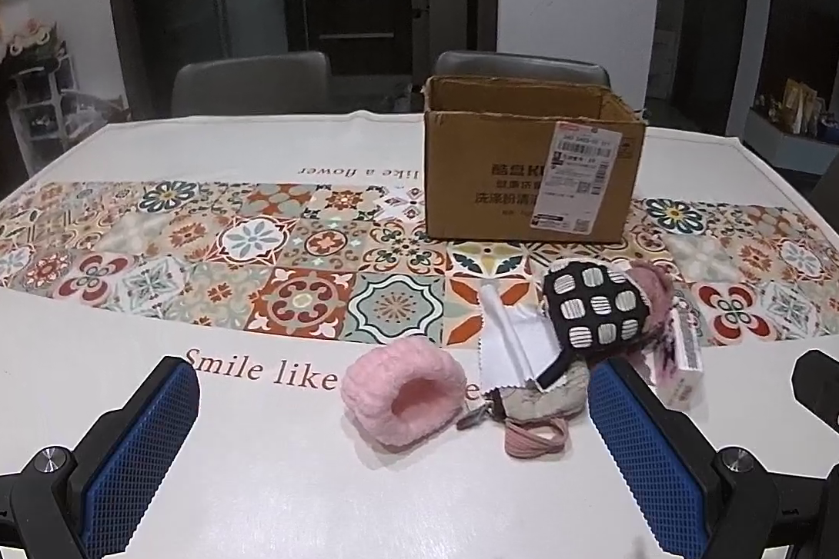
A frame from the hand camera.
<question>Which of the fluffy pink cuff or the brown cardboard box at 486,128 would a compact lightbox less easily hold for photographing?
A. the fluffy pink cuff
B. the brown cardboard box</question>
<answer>B</answer>
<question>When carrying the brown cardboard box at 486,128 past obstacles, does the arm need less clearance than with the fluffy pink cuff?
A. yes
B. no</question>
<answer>B</answer>
